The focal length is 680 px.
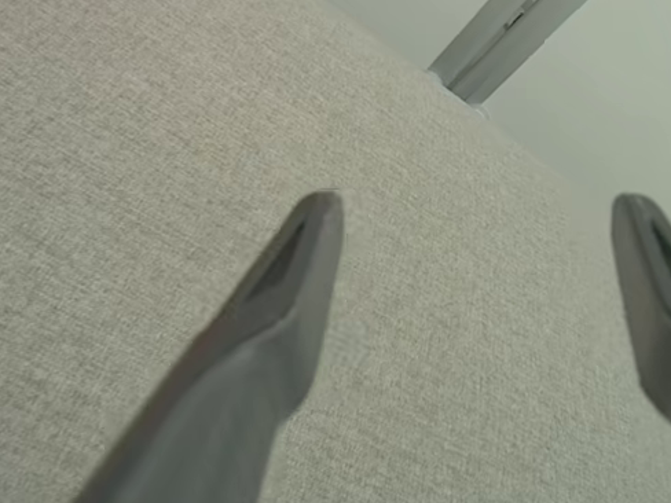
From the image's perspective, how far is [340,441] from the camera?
0.227 meters

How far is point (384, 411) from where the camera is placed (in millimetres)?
242

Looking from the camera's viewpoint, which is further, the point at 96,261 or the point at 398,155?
the point at 398,155

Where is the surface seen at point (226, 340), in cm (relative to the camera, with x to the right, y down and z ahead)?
(-1.2, 1.0, 8.0)

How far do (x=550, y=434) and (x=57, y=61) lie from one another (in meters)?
0.240

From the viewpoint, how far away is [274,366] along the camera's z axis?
8.0 centimetres

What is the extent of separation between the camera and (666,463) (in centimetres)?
31.1

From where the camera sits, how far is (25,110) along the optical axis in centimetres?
23.3

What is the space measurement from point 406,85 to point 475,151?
5.9 centimetres

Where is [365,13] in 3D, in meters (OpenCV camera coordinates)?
(0.031, -0.255, 0.698)

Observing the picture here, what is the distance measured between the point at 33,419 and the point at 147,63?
0.147 meters

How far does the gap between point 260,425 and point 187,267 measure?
0.160m

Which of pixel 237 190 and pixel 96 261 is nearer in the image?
pixel 96 261

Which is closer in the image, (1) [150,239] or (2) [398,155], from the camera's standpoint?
(1) [150,239]

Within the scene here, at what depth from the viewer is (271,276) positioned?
0.289 feet

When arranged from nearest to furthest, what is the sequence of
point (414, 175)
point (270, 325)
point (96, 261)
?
point (270, 325)
point (96, 261)
point (414, 175)

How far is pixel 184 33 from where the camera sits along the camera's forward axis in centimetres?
30.0

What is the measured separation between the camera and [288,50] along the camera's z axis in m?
0.342

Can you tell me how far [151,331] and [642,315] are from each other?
0.530 ft

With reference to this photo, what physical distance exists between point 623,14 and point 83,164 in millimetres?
604

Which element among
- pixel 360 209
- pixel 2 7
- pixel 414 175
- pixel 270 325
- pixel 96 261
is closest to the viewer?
pixel 270 325

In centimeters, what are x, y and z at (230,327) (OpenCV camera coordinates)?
(-1.2, 0.9, 8.2)

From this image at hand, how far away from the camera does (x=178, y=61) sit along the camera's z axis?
28.7 centimetres
